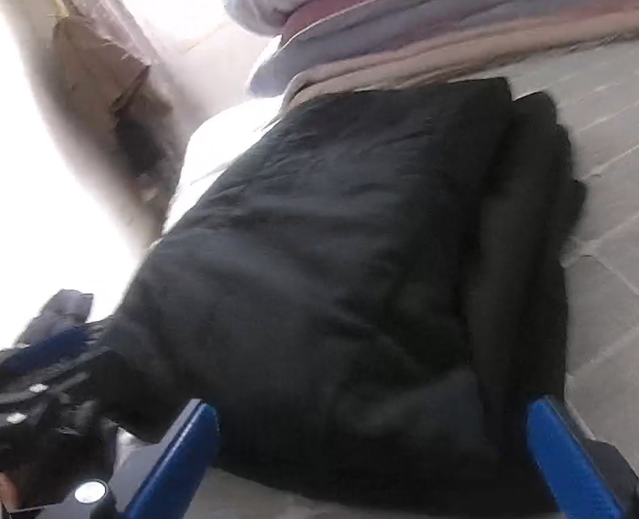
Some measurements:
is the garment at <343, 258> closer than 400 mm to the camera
Yes
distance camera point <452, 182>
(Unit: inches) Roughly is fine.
8 in.
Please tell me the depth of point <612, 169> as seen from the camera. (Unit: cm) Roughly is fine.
It's roughly 29 cm from the lens.
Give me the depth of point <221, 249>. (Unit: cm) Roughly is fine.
About 25 cm.
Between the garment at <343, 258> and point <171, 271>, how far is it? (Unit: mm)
Straight line: 129 mm.
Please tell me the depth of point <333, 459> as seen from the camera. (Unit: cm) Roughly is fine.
It's 15 cm away.
